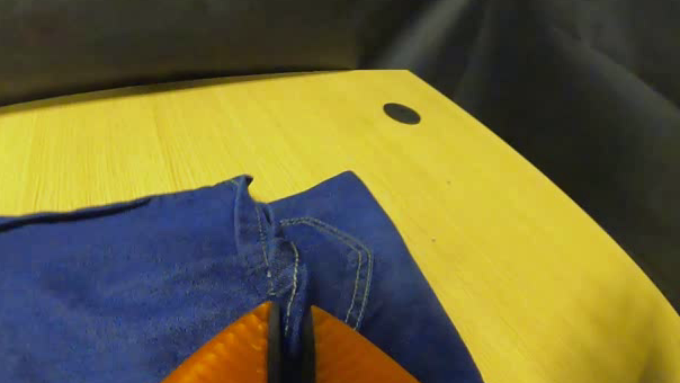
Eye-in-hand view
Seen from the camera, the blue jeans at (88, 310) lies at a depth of 14 centimeters.
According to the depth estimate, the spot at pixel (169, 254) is 18 centimeters from the camera.
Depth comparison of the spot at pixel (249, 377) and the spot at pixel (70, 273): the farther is the spot at pixel (70, 273).
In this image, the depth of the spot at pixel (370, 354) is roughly 11 centimeters.
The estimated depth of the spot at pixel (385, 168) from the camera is 34 centimeters.
